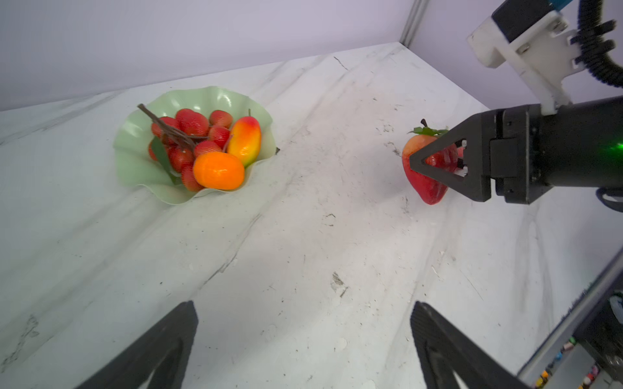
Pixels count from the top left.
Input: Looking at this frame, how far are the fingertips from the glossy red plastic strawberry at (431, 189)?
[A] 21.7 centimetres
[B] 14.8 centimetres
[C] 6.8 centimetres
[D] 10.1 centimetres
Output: A
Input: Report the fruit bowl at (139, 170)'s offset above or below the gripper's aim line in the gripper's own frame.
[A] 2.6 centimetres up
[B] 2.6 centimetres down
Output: B
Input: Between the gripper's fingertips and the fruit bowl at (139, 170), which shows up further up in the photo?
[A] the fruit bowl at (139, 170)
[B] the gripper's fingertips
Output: A
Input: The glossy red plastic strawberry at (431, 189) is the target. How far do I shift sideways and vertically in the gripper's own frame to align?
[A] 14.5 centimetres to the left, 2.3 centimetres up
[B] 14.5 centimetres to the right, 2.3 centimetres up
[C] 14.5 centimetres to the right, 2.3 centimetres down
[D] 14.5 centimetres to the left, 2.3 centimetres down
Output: C
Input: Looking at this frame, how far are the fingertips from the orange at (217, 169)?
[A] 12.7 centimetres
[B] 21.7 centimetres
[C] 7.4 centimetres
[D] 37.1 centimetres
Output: B
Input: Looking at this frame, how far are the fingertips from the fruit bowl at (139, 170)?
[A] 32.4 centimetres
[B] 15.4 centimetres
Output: A
